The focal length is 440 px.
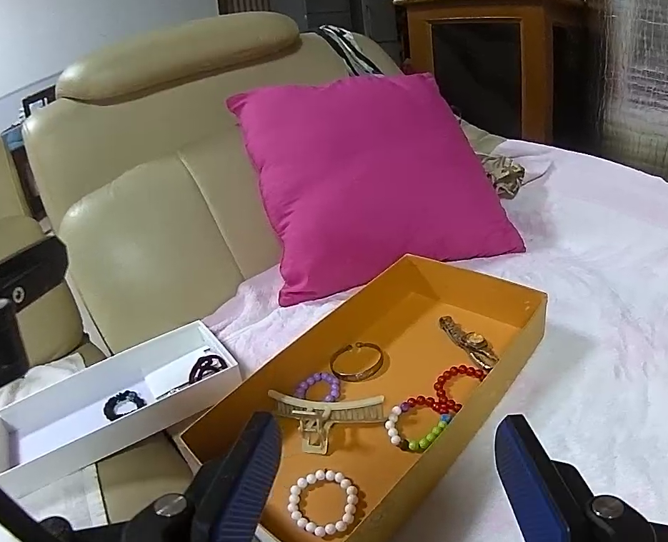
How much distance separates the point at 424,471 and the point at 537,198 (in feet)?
1.95

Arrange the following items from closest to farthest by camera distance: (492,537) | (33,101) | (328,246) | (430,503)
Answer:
(492,537), (430,503), (328,246), (33,101)

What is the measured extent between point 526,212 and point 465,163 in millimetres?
168

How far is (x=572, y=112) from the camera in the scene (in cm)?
100.2

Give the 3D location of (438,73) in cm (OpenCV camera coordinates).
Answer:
(27.6, -55.6, 111.6)

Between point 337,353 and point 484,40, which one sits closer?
point 337,353

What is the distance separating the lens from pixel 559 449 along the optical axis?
33.7 cm

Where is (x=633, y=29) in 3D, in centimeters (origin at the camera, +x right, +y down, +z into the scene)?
(73.0, -64.1, 80.0)

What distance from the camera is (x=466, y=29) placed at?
97.8 cm

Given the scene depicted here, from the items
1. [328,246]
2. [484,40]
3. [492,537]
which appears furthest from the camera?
[484,40]

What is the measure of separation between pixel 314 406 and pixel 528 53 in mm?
938

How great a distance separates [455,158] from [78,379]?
2.124 feet

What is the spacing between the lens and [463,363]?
1.503ft

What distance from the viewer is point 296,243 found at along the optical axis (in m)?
0.61

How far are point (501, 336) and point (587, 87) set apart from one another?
2.987 feet

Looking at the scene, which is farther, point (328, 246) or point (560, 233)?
point (560, 233)

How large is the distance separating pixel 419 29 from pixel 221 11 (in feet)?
12.72

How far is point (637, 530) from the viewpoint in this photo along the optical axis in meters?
0.06

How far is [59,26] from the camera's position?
2.98m

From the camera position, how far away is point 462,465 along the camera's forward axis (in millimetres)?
355

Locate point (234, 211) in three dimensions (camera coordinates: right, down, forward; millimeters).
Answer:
(-158, -95, 680)

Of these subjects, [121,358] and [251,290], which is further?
[251,290]

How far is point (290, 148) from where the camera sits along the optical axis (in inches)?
24.93
